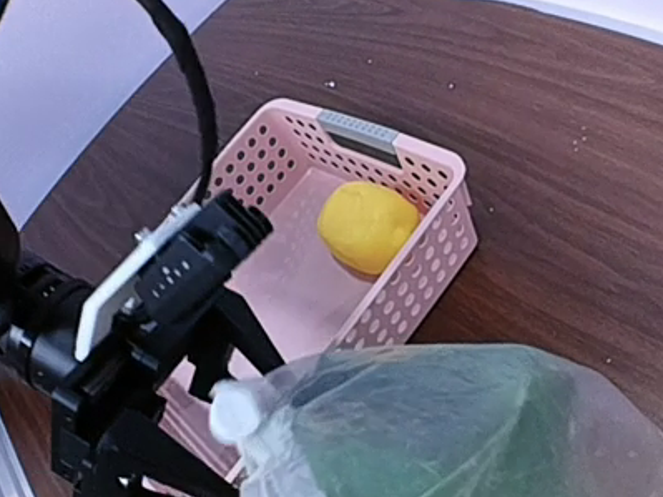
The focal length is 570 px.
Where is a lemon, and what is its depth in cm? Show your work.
Position in the image: (366, 221)
Edges: (339, 258), (390, 190)
Size in pixels = √((390 - 339)² + (258 - 190)²) = 85 px
Physical size ≈ 6.2 cm
Depth = focal length · physical size / size in pixels = 570 · 6.2 / 85 = 41.6 cm
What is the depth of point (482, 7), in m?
0.504
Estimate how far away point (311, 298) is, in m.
0.447
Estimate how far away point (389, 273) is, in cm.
32.5
